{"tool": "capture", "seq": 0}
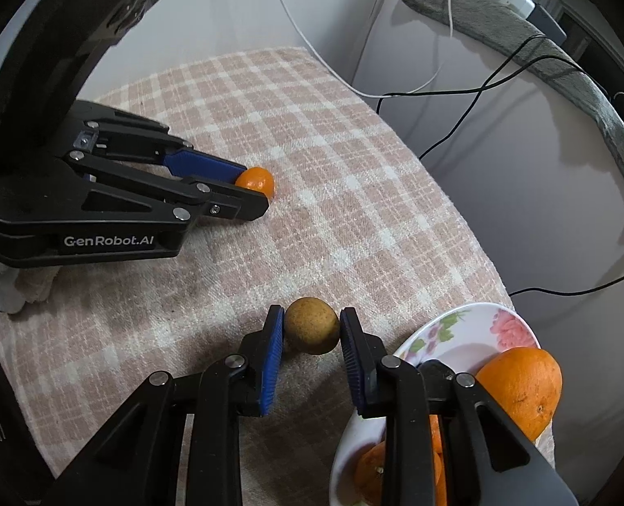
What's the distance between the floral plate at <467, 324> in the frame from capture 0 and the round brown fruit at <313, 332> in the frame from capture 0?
Straight line: 9.2 centimetres.

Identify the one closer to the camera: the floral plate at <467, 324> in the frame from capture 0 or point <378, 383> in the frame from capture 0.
Point <378, 383> in the frame from capture 0, it seems.

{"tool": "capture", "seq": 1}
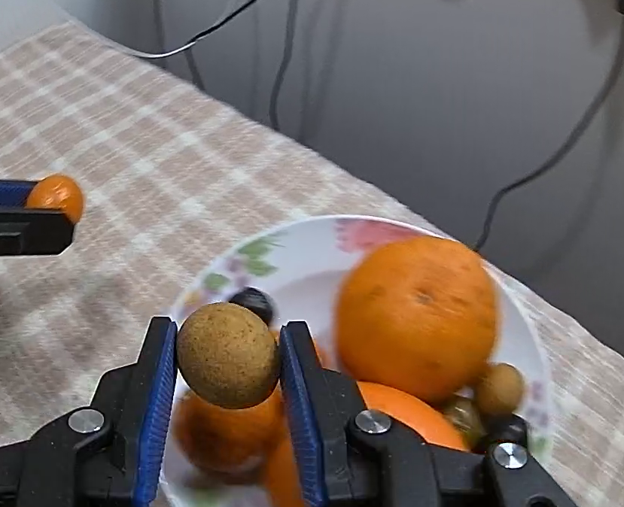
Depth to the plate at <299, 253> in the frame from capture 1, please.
Roughly 22.6 centimetres.

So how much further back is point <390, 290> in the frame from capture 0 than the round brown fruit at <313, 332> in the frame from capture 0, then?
Something like 4.5 centimetres.

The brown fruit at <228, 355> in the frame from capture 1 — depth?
Close to 10.9 centimetres.

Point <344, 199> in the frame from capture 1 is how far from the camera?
Point <344, 199> in the frame from capture 1 sits about 28.7 centimetres away.

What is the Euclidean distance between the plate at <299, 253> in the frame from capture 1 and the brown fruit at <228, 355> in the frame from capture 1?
That's roughly 12.0 centimetres.

